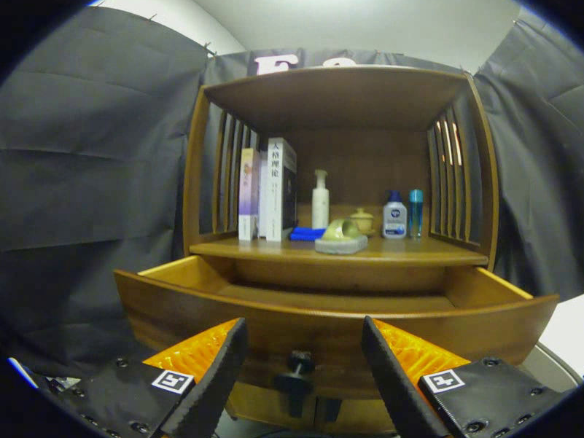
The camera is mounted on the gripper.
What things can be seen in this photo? A wooden shelf unit with an open drawer, some books, a white pump bottle, a small lidded pot, other bottles, a blue item, a pale rounded object, dark sheeting and a two-fingered gripper are in view.
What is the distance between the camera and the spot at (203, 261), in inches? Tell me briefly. 16.9 inches, roughly.
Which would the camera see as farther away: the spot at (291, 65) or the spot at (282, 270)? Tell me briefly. It's the spot at (291, 65).
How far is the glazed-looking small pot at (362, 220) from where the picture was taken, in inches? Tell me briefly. The depth is 22.8 inches.
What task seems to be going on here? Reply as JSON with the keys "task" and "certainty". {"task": "opening or closing a wooden drawer with a gripper", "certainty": "likely, but a single photo doesn't show which way the drawer is moving"}
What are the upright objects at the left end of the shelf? They are books standing on end, including a thick one with a white spine.
